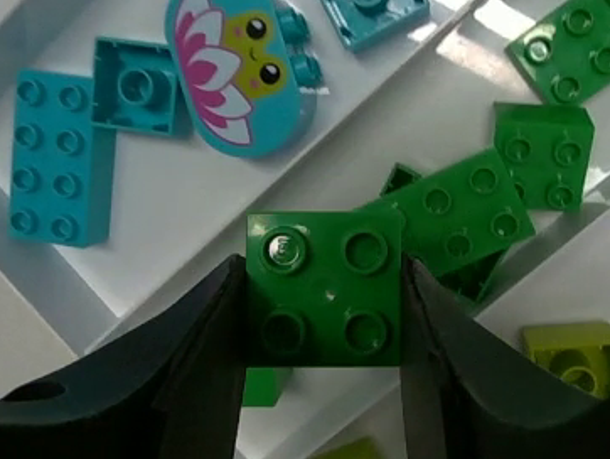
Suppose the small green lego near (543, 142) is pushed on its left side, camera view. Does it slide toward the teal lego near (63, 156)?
no

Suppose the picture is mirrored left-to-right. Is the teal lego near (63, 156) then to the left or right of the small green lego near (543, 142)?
right

